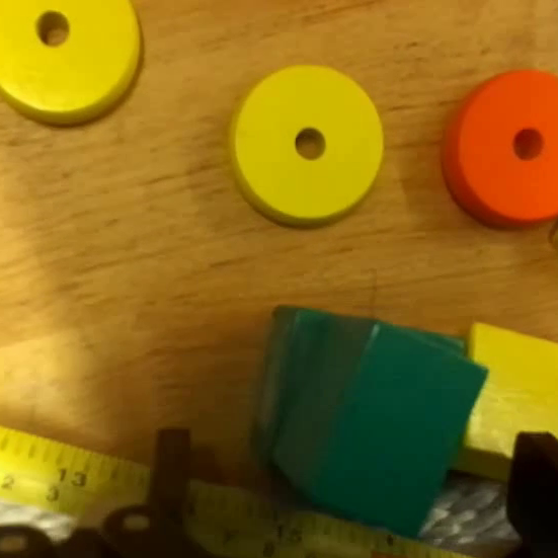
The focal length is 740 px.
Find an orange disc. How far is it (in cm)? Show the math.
Pixel: (523, 145)
Opposite edges: (505, 72), (535, 222)
Span in the image = sqrt((535 - 505)^2 + (222 - 72)^2) = 153 px
True span ≈ 3.6 cm
Depth = focal length * true span / span in the image = 740 * 3.6 / 153 = 17.4 cm
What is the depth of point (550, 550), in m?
0.162
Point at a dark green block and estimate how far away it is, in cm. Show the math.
Pixel: (379, 396)
Opposite edges: (328, 510), (397, 327)
Span in the image = sqrt((397 - 328)^2 + (510 - 327)^2) = 196 px
True span ≈ 3.5 cm
Depth = focal length * true span / span in the image = 740 * 3.5 / 196 = 13.2 cm
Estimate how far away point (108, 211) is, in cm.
18.1
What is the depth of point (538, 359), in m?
0.175
